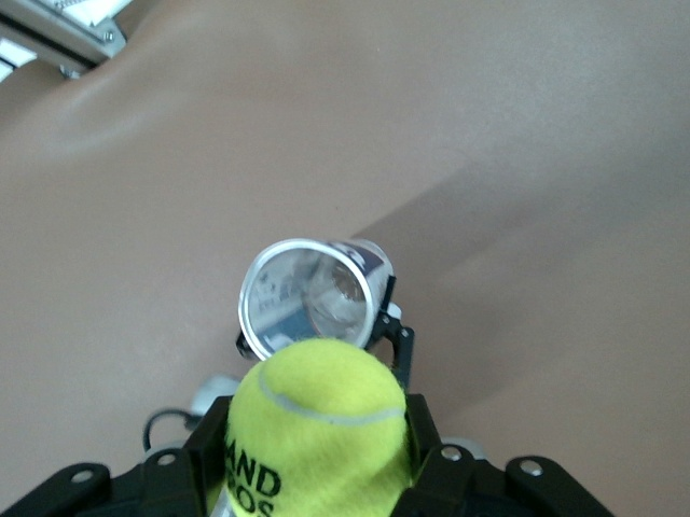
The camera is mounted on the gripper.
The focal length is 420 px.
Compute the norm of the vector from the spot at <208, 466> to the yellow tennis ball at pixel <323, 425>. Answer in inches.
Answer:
Roughly 1.5 inches
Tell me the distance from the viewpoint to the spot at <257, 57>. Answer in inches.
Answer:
Roughly 16.8 inches
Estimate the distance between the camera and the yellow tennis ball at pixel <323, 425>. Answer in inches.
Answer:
Roughly 4.5 inches
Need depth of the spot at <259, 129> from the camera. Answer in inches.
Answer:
Roughly 17.0 inches
